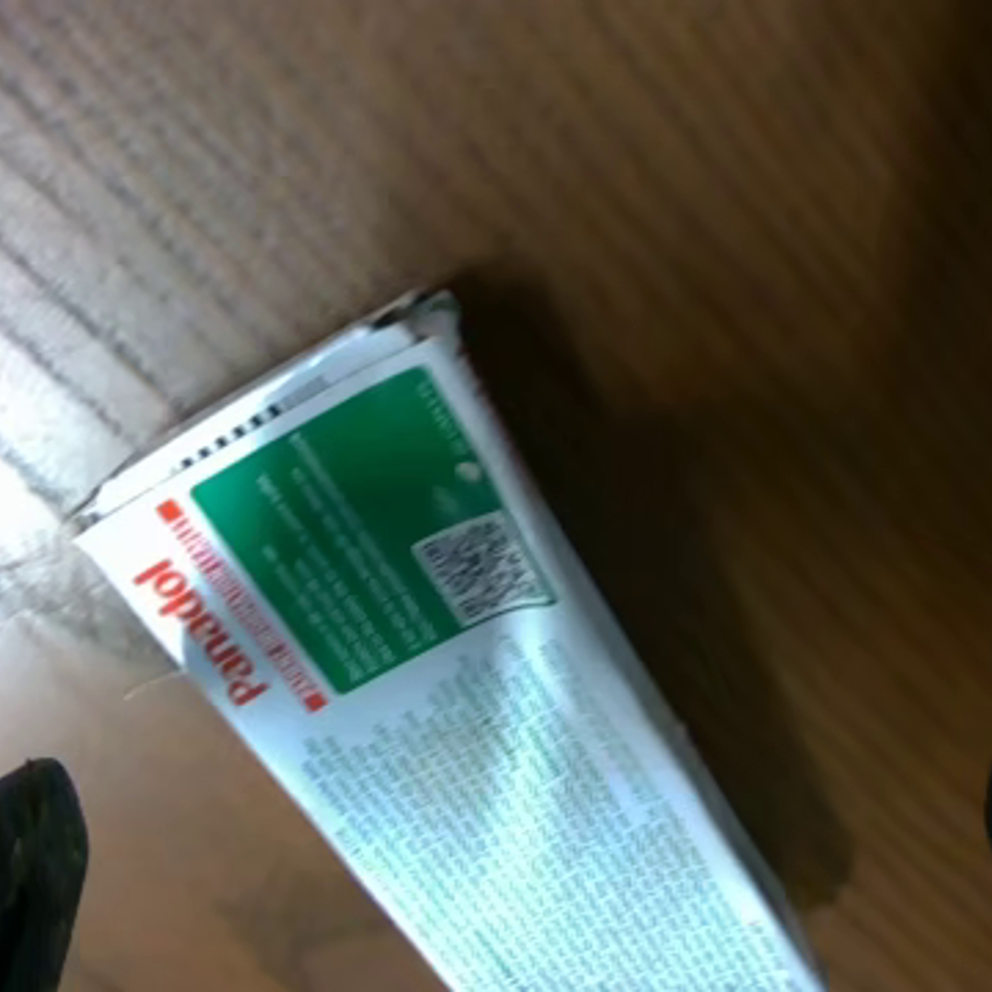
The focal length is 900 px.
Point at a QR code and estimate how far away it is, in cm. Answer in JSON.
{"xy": [475, 555], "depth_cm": 11.0}
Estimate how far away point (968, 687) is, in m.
0.154
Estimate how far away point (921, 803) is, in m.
0.163
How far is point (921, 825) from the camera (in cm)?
16.5
